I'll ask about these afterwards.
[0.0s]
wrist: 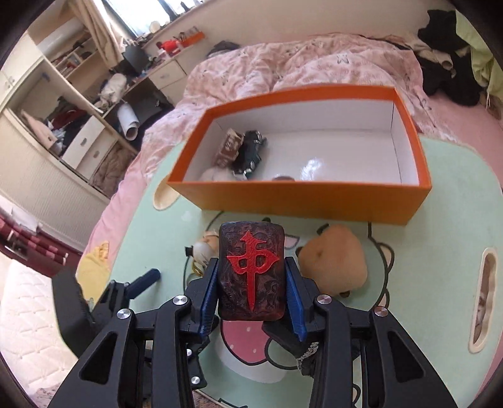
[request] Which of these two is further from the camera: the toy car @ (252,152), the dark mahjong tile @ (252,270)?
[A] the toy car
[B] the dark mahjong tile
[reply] A
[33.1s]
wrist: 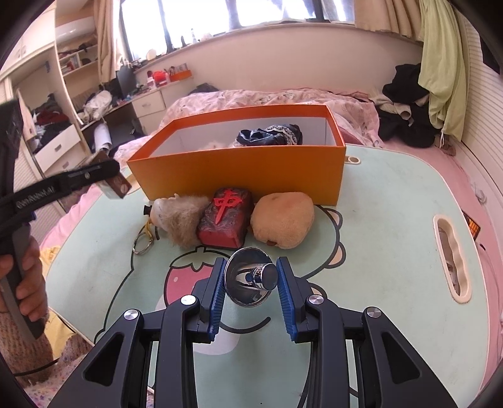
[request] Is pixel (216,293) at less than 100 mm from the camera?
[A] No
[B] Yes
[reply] B
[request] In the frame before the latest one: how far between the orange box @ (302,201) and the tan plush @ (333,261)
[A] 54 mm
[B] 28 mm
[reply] A
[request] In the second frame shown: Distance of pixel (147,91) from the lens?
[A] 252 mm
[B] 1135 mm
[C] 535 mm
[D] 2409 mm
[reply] B
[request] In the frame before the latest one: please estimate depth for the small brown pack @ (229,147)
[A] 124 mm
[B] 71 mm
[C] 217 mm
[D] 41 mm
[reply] C
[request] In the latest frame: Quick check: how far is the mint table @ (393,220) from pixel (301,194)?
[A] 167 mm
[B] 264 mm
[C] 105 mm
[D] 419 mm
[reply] C
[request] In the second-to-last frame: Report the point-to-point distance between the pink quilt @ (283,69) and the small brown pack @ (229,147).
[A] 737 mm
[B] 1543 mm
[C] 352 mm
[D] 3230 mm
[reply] A
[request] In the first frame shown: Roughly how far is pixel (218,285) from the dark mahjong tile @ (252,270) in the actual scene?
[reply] 20 mm
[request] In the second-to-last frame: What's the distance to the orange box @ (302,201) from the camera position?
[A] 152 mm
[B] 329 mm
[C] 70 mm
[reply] A
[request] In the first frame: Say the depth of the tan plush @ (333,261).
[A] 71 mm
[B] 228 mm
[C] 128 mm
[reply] C
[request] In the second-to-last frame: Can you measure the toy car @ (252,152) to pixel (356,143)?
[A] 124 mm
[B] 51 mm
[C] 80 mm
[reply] A
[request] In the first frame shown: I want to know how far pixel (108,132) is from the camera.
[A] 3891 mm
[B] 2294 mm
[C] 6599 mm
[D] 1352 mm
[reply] D
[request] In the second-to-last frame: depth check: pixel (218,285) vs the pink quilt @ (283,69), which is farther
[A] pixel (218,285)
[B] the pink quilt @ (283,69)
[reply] B
